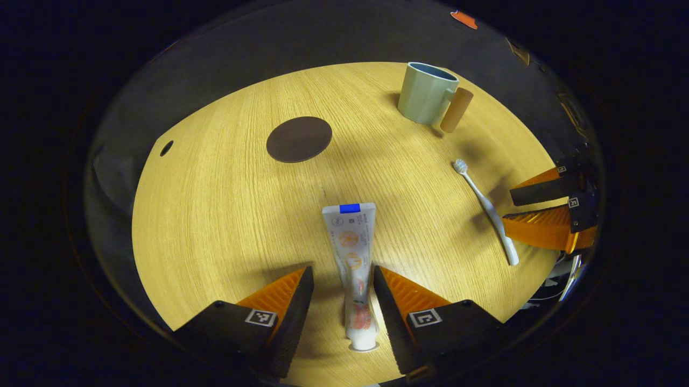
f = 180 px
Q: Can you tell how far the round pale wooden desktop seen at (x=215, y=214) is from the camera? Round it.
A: Roughly 19 centimetres from the viewpoint.
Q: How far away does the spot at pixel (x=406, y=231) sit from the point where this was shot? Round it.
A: Roughly 17 centimetres from the viewpoint.
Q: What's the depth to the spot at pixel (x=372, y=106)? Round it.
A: 26 centimetres from the camera.
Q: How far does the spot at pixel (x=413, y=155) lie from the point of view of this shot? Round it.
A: About 21 centimetres.
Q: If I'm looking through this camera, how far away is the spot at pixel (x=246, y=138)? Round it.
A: Estimated at 24 centimetres.
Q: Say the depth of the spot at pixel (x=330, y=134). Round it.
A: 22 centimetres from the camera.
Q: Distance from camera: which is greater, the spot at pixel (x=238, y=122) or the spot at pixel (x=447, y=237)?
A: The spot at pixel (x=238, y=122).
